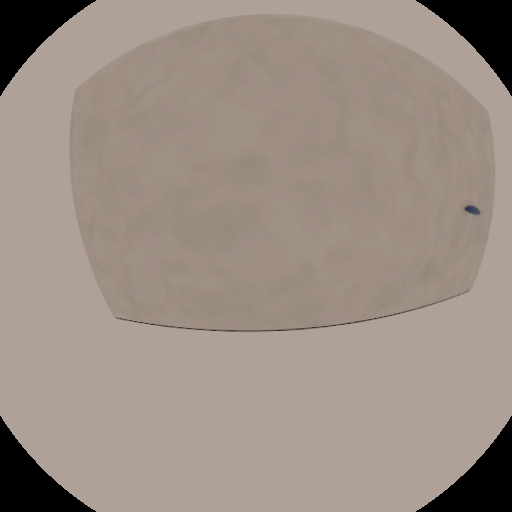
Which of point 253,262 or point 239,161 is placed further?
point 253,262

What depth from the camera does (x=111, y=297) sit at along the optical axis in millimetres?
1540

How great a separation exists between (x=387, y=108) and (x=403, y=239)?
1051 mm

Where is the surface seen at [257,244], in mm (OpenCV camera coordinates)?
(10, -78, 1232)

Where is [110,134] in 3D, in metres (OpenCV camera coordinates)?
(-1.178, -0.983, 0.895)

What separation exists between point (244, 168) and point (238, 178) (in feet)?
0.243

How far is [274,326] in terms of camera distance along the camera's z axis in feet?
5.020

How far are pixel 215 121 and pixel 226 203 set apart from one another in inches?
22.04

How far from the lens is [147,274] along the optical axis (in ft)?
4.524

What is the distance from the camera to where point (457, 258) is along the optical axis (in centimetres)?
117.1

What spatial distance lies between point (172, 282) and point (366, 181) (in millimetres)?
1668

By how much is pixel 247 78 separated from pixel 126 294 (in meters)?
2.117

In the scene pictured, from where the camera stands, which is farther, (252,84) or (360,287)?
(360,287)

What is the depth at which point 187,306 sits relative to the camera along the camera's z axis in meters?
1.487

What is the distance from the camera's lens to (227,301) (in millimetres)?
1437

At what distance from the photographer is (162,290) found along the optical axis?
1.435m

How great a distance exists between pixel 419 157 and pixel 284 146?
44.56 inches

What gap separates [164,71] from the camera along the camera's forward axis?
0.710 metres

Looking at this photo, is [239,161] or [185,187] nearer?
[239,161]

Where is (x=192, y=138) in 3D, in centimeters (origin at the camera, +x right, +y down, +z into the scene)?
(-41.1, -76.0, 95.6)

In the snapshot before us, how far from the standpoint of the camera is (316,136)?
92.5cm
